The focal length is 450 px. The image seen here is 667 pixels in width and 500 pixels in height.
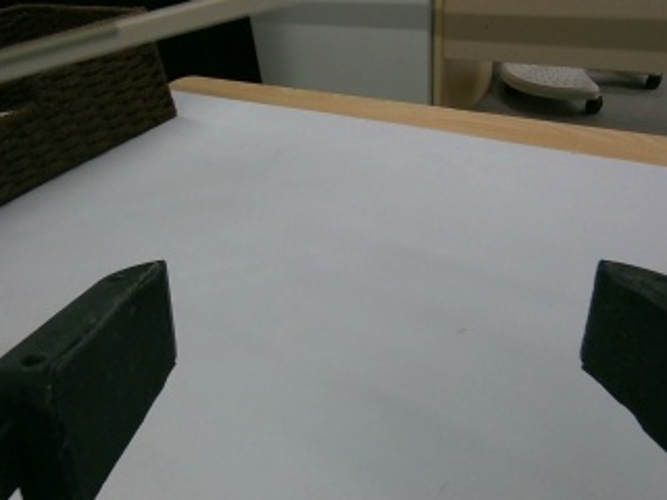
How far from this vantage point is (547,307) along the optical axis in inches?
9.98

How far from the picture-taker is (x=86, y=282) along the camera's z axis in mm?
324

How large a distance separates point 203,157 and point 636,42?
122.8 centimetres

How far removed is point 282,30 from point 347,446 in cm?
174.4

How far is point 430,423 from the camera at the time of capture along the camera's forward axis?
21.0cm

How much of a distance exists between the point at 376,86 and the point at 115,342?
1.667m

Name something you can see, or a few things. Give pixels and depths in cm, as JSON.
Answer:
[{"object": "basket", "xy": [23, 115], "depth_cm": 41.4}]

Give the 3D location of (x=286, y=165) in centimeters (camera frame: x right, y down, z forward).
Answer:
(-4.3, -7.8, 41.8)

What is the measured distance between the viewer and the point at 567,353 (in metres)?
0.229

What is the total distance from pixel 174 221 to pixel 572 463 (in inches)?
12.37

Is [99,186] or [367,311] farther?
[99,186]

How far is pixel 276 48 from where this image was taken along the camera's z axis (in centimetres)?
174.8

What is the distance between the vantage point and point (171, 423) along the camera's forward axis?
22.7 cm

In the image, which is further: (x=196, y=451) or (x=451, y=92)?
(x=451, y=92)

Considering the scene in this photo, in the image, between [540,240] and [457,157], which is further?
[457,157]

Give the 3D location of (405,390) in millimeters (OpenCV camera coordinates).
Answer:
(36, 70, 225)

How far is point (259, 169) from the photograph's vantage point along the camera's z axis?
0.420 meters

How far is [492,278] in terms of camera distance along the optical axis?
0.276m
